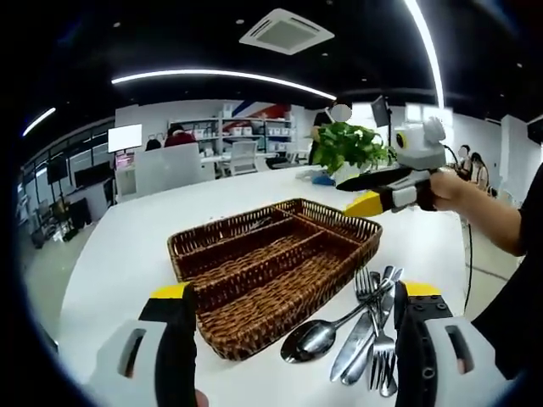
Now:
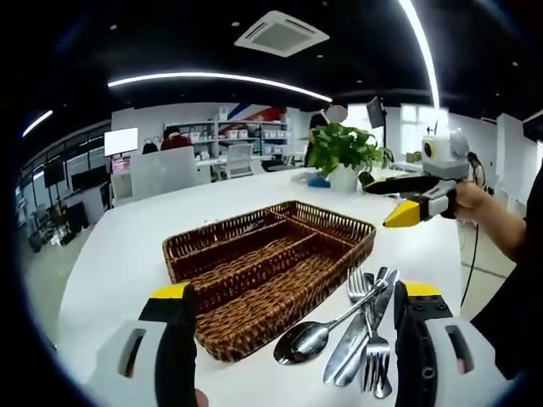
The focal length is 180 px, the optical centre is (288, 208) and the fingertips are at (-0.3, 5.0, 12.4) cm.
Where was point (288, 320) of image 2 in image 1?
[296, 319]
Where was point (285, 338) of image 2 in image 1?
[292, 337]
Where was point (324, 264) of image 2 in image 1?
[331, 263]
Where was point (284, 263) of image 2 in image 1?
[291, 261]
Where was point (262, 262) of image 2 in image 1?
[269, 260]
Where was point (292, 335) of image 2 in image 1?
[299, 333]
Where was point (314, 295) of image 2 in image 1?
[321, 293]
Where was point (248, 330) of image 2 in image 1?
[256, 328]
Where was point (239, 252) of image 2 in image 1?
[245, 249]
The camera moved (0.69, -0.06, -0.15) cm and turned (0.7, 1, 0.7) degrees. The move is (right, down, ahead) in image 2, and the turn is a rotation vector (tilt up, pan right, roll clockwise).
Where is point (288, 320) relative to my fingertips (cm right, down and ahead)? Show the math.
Match in image 1: (296, 319)
Lens distortion: too large to triangulate
Estimated depth ≈ 17.8 cm
Right of the camera ≈ 0.0 cm
Down from the camera ≈ 12.9 cm
Offset = (right, down, depth) − fingertips = (0.0, 12.9, 17.8) − (-0.3, 5.0, 12.4) = (0.3, 7.9, 5.4) cm
Between the fingers? no
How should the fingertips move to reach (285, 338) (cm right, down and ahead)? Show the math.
Match in image 1: (292, 337)
Lens distortion: too large to triangulate
Estimated depth ≈ 16.2 cm
Right of the camera ≈ -0.4 cm
Down from the camera ≈ 14.5 cm
Offset = (right, down, depth) − fingertips = (-0.4, 14.5, 16.2) − (-0.3, 5.0, 12.4) = (-0.1, 9.5, 3.8) cm
Between the fingers? no
